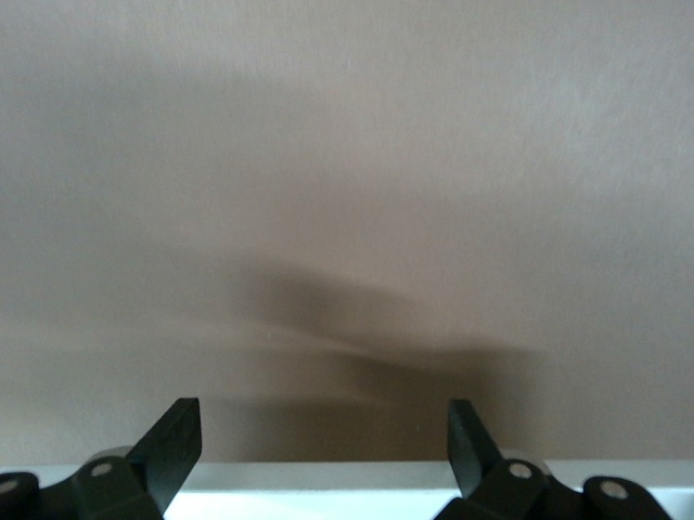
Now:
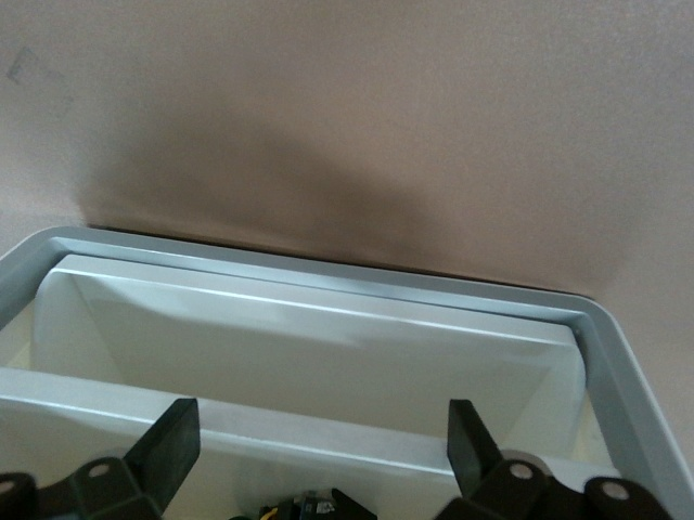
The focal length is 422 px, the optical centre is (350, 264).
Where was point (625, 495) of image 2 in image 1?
on the gripper
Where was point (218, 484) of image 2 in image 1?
out of view
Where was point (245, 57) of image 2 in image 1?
[322, 458]
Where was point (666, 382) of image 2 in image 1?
out of view
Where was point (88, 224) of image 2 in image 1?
out of view
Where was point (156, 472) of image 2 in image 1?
on the gripper
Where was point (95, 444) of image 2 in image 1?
out of view
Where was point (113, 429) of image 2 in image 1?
out of view
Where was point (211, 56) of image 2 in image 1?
[300, 458]
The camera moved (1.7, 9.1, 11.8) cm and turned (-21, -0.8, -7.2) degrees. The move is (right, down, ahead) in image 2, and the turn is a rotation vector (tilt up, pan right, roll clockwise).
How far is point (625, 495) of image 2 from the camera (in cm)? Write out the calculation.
Same point in image 1: it moves with the camera, so can't triangulate
Estimated depth ≈ 9.4 cm
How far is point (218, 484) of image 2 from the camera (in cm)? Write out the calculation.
Same point in image 1: out of view, so can't triangulate
Estimated depth ≈ 17.4 cm
